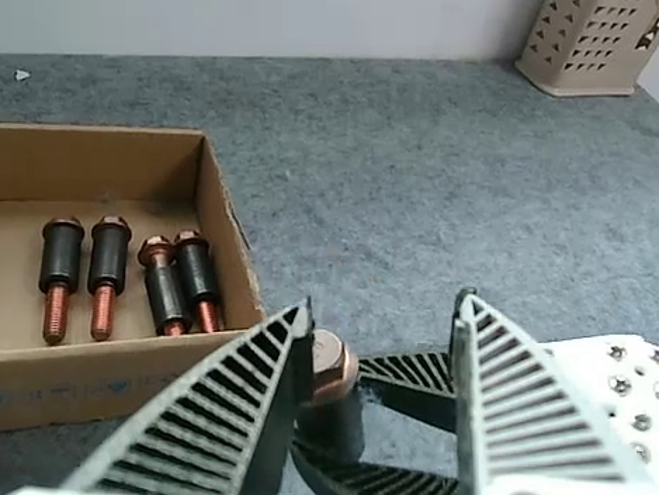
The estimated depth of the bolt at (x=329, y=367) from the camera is 0.155 m.
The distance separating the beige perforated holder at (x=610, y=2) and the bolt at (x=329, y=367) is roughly 0.589 m.
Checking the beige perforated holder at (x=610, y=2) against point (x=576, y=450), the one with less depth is point (x=576, y=450).
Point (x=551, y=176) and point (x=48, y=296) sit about 0.404 m from each other.
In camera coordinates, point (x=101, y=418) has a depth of 0.284 m.
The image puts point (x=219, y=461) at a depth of 0.090 m.
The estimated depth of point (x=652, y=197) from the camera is 0.555 m.
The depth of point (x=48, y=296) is 0.312 m.
